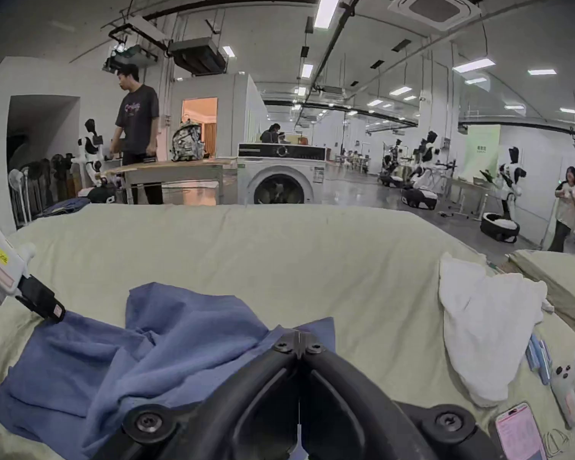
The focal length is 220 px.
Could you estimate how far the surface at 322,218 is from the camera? around 76.2 centimeters
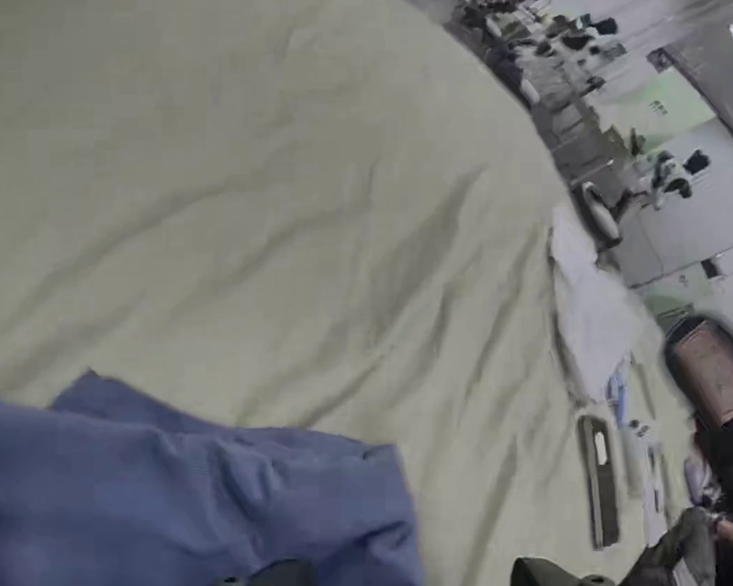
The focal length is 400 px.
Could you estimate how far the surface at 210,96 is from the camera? around 25.9 centimeters
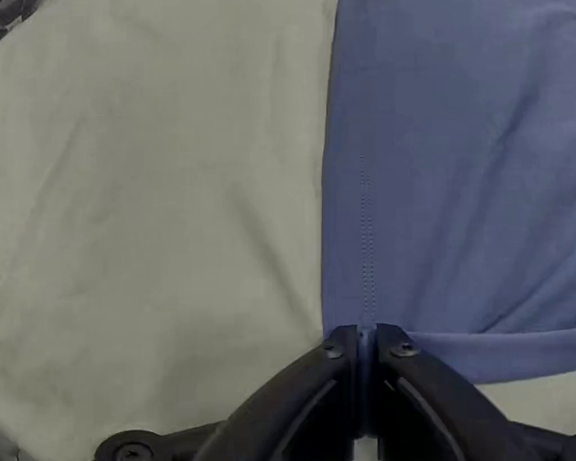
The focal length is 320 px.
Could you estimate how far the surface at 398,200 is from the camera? around 16.4 centimeters
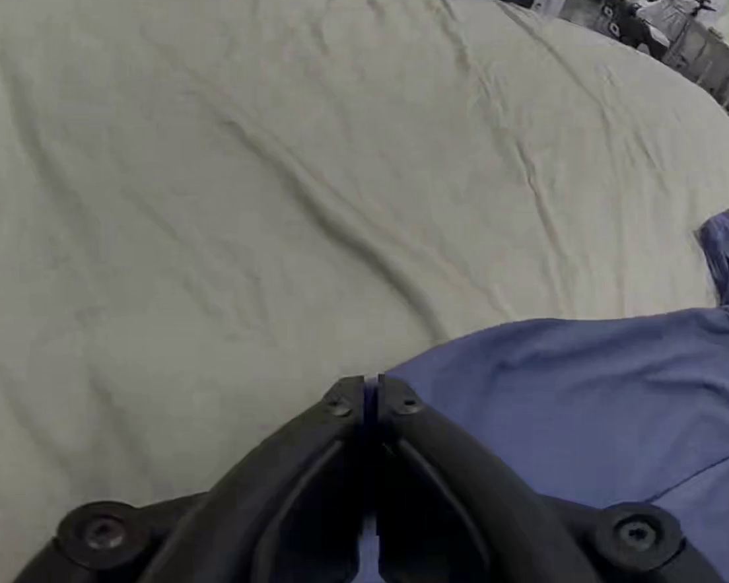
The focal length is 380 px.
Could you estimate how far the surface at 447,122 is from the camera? around 31.3 centimeters
